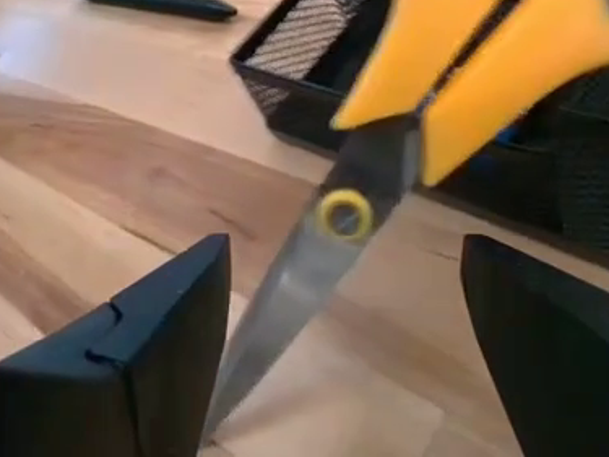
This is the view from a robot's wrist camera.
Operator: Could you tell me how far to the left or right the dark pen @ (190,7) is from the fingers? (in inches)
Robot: left: 2.7 inches
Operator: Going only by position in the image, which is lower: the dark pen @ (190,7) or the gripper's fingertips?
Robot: the gripper's fingertips
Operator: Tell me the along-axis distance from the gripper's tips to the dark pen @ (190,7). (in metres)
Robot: about 0.184 metres
